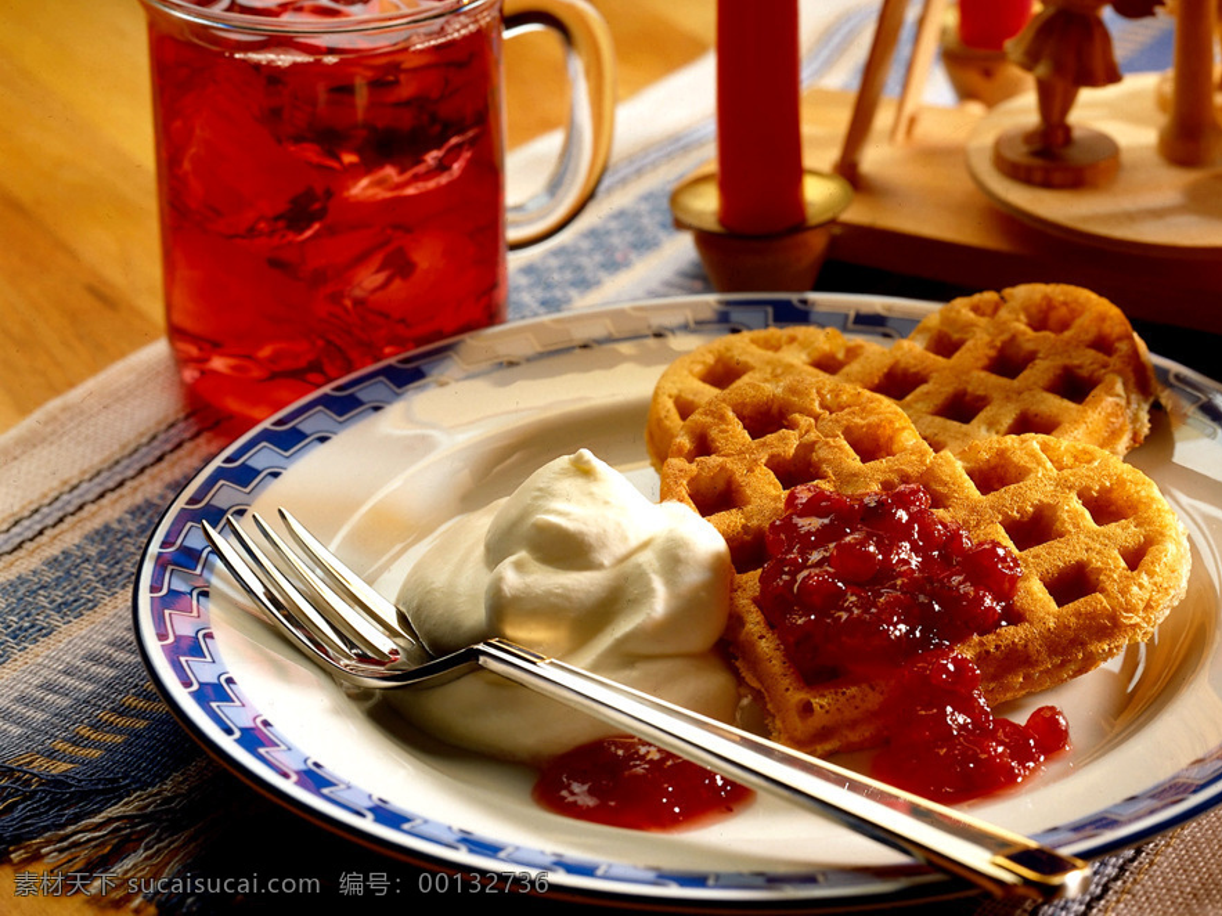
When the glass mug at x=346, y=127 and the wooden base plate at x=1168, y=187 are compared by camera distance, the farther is the wooden base plate.
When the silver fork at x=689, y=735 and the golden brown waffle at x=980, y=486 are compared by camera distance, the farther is the golden brown waffle.
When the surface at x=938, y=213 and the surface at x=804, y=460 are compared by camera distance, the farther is the surface at x=938, y=213.
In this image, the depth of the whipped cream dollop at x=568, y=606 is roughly 46 cm.
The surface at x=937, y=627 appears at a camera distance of 46 cm.
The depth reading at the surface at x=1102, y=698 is 47 cm.
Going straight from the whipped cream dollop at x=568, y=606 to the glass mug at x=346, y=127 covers 13 cm.
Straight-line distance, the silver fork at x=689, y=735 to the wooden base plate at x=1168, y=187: 24 cm.
